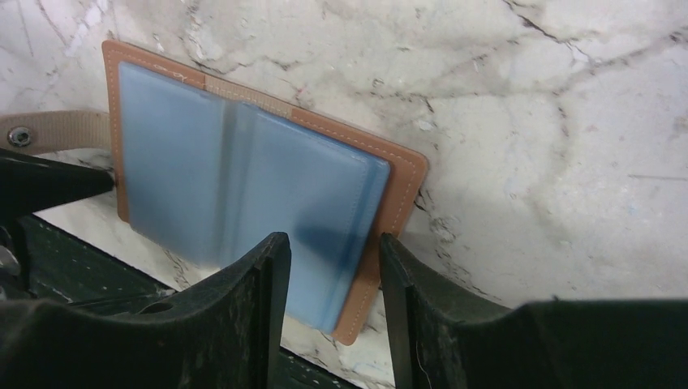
Q: depth of the point at (492, 65)
A rough figure will do.
A: Roughly 114 millimetres
Q: So is the point at (91, 170) further from the camera than 110 millimetres, would you say? Yes or no?
A: Yes
Q: Roughly how much farther back than the point at (595, 293) is the point at (118, 295)? A rough figure will do.
A: Roughly 131 millimetres
Q: How far does the point at (294, 356) lie from the point of view of this shot? A rough figure will do.
A: Roughly 210 millimetres
Q: What's the depth of the point at (216, 36) in this frame? A rough figure will do.
A: Roughly 147 millimetres
Q: Any idea how far the point at (118, 295) is from the point at (595, 293)? A rough figure will do.
A: Roughly 294 millimetres
Q: Give me the range from the camera to the point at (197, 306). A rough figure will do.
A: Roughly 74 millimetres
